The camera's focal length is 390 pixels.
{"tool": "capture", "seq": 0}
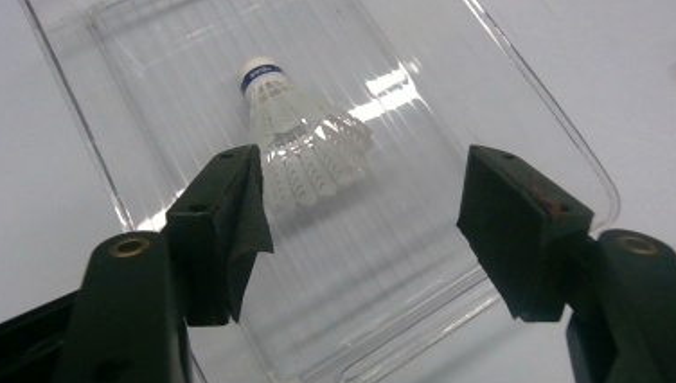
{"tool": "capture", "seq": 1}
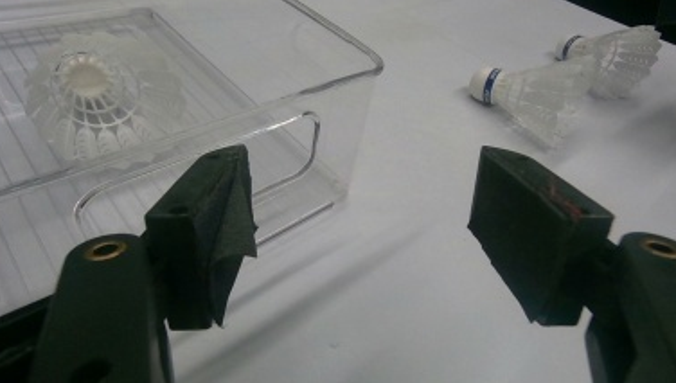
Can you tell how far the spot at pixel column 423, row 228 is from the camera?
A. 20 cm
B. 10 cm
A
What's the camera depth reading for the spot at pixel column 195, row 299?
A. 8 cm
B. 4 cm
A
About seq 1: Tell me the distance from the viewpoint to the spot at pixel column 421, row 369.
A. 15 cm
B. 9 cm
A
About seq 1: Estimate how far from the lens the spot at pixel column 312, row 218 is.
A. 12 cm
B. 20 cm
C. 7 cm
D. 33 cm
B
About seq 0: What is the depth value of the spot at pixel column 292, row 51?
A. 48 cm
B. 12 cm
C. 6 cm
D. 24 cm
D
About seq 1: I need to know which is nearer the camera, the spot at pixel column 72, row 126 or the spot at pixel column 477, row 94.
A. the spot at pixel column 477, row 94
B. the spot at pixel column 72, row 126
B
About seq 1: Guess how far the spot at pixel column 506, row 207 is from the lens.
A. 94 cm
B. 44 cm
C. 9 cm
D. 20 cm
C
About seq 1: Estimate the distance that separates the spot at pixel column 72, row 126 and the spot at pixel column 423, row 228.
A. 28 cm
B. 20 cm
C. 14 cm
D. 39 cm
B
